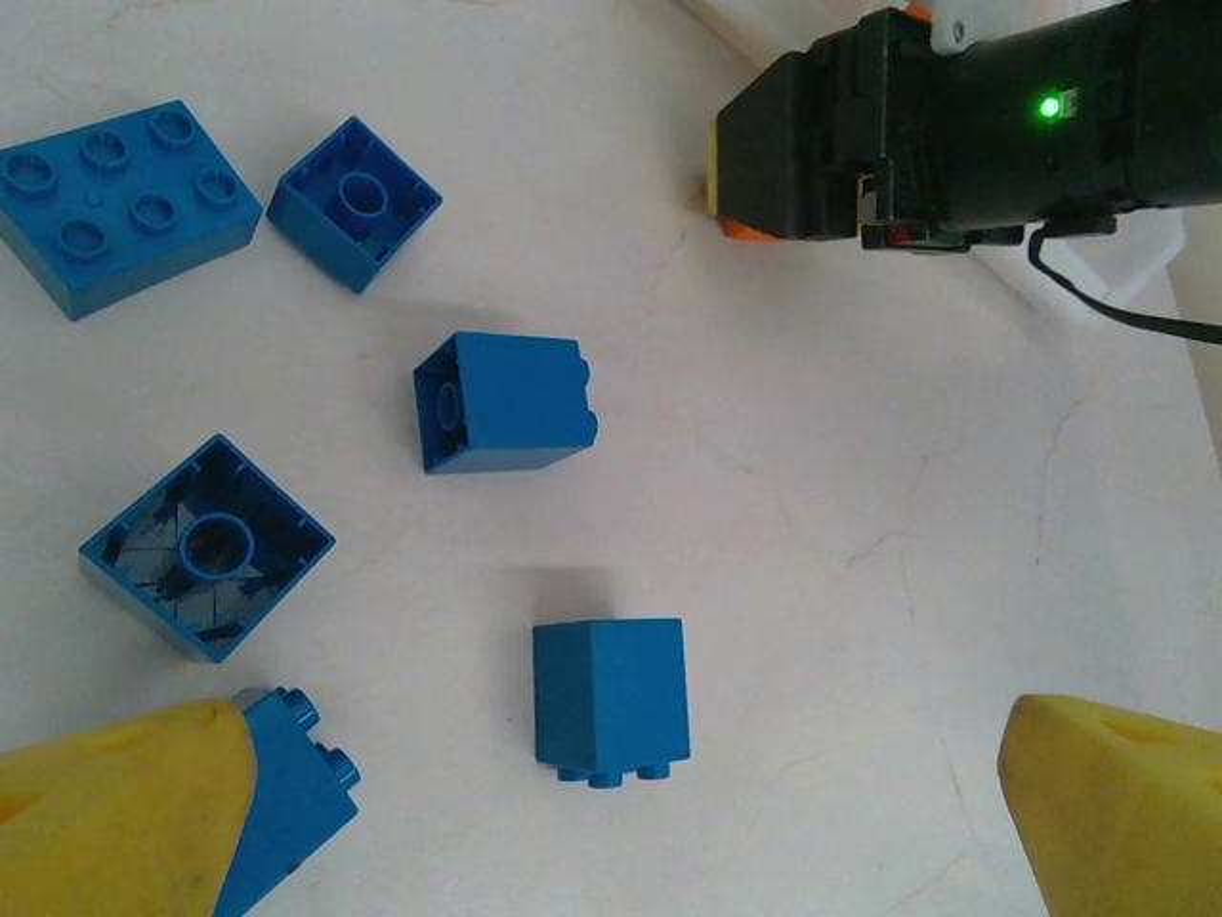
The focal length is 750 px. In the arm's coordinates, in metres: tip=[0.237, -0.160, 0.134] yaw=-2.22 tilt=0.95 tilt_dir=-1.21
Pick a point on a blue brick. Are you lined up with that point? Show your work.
Blue brick: at (117, 205)
Going straight down, the gripper lands at: (341, 720)
Error right in the picture: about -0.066 m
Error up in the picture: about 0.110 m
Picture right, in the arm's axes = (cos(yaw), sin(yaw)) = (cos(-2.22), sin(-2.22)) = (-0.605, -0.797)
Picture up, in the arm's axes = (-sin(yaw), cos(yaw)) = (0.797, -0.605)
Move = error right * picture right + error up * picture up = -0.066 * (-0.605, -0.797) + 0.110 * (0.797, -0.605) = (0.128, -0.014) m
Target = tip + move = (0.237, -0.160) + (0.128, -0.014) = (0.365, -0.174) m
Distance to move = sqrt(0.128^2 + (-0.014)^2) = 0.129 m
Lined up (within 0.02 m)? 0.129 >= 0.02, so no
